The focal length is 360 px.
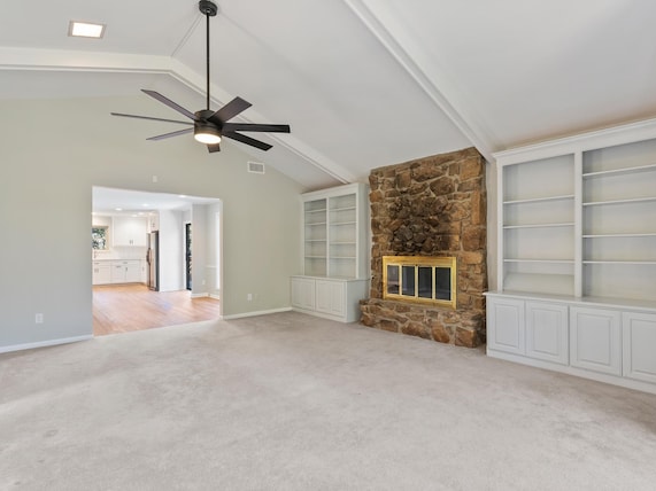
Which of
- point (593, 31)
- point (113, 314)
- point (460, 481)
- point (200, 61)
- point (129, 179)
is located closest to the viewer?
point (460, 481)

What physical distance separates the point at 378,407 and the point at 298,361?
145cm

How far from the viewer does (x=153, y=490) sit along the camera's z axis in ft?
6.63

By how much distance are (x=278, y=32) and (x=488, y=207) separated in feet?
11.5

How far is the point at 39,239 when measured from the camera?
4996mm

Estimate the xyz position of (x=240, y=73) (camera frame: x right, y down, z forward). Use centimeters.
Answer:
(-116, -228, 483)

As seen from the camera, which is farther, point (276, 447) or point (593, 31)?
point (593, 31)

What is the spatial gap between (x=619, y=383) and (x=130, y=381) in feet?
15.8

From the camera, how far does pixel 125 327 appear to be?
20.2 feet

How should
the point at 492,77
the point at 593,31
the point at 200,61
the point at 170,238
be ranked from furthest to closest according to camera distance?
the point at 170,238 > the point at 200,61 > the point at 492,77 > the point at 593,31

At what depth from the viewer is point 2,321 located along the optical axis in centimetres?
472

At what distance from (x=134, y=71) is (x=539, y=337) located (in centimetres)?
580

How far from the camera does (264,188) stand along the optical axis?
7.33 m

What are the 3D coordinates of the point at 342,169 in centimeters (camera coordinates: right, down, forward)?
(28, -141, 671)

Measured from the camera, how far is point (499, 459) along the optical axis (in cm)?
229

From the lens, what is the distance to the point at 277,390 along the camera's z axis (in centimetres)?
342

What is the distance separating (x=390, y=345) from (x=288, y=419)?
2.37 meters

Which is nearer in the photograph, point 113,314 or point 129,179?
point 129,179

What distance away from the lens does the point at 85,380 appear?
373 cm

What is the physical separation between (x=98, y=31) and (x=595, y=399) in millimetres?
6018

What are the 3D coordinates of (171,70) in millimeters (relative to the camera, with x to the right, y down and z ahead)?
(-2045, -2293, 4772)

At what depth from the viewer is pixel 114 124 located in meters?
5.54

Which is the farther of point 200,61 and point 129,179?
point 129,179
